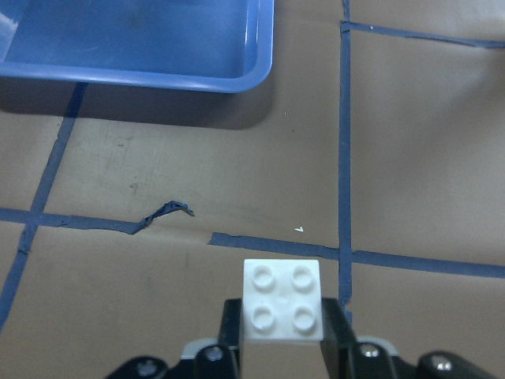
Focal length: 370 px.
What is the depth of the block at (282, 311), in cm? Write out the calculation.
Real size: about 3.1 cm
Edges: (282, 260), (282, 340)
Apparent size = 340 - 260 = 80 px
Depth = focal length * real size / apparent size = 370 * 3.1 / 80 = 14.3 cm
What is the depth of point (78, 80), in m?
0.292
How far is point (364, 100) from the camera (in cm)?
34.1
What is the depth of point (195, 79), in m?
0.297
